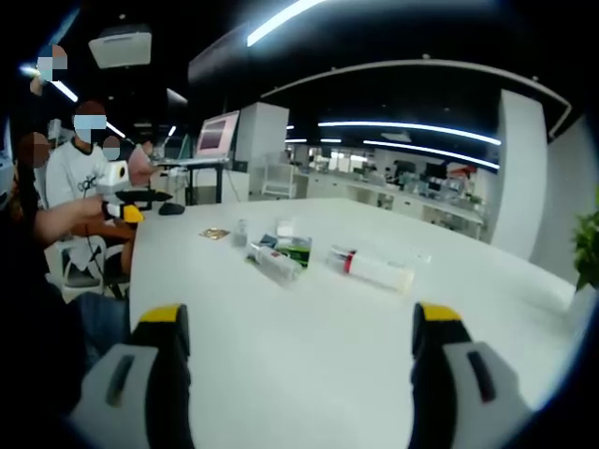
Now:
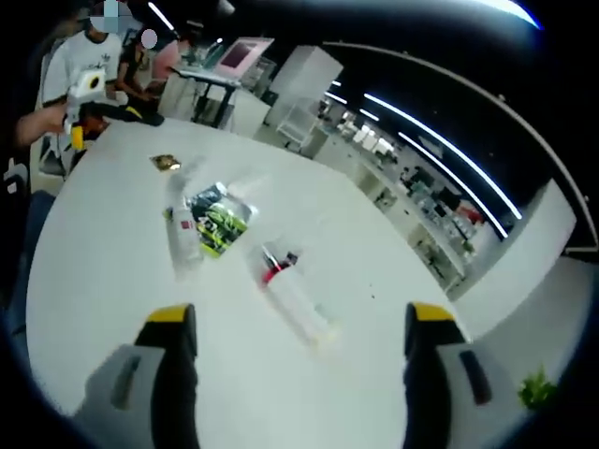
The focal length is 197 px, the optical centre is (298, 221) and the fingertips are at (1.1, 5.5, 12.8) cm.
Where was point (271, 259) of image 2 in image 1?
[342, 254]
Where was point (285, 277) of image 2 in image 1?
[359, 258]
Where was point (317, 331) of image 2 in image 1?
[399, 278]
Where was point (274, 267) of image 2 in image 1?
[348, 256]
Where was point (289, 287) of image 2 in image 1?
[365, 263]
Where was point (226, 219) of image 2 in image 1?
[293, 248]
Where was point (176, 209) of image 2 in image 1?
[258, 250]
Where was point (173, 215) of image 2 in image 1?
[256, 257]
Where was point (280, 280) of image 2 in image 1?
[356, 261]
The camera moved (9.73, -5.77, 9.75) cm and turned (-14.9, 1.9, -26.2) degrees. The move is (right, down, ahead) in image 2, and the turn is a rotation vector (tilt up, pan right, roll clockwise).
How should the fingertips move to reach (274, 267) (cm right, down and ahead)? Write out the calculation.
Same point in image 1: (348, 256)
Lens distortion: small
With the camera's turn undone = (348, 256) rotated by (14.9, -1.9, 26.2) degrees = (332, 222)
Parallax in x = 332 − 274 = 58 px
Pixels from centre = 332 − 298 = 34 px
Depth = (focal length × move right − pixels from centre × move ahead) ÷ parallax = (197 × 9.73 − 34 × 9.75) ÷ 58 = (1916.81 − 331.5) ÷ 58 = 1585.31 ÷ 58 = 27.3 cm
Right of the camera = (x − centre x) × depth ÷ focal length = (274 − 298) × 27.3 ÷ 197 = -3.3 cm
Down from the camera = (y − centre y) × depth ÷ focal length = (267 − 221) × 27.3 ÷ 197 = 6.4 cm
Offset = (right, down, depth) − fingertips = (-3.3, 6.4, 27.3) − (1.1, 5.5, 12.8) = (-4.4, 0.9, 14.5) cm
Between the fingers? no
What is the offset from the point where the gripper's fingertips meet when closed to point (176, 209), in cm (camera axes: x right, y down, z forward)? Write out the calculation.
Same point in image 1: (258, 250)
Lens distortion: too large to triangulate
Depth ≈ 24.5 cm
Right of the camera ≈ -17.6 cm
Down from the camera ≈ -1.8 cm
Offset = (right, down, depth) − fingertips = (-17.6, -1.8, 24.5) − (1.1, 5.5, 12.8) = (-18.7, -7.3, 11.7) cm
Between the fingers? no
